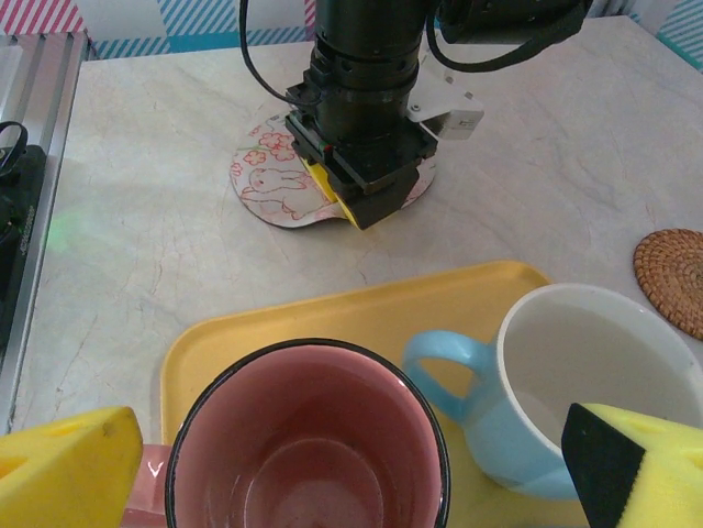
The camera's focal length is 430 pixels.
The depth of the surface at column 215, row 151 is 15.5 inches.
The surface at column 454, row 251 is at a depth of 13.3 inches.
Measured from the camera, the surface at column 256, row 62 is 19.0 inches away.
In camera coordinates, the yellow rectangular plastic tray at column 363, row 308 has a depth of 11.8 inches.
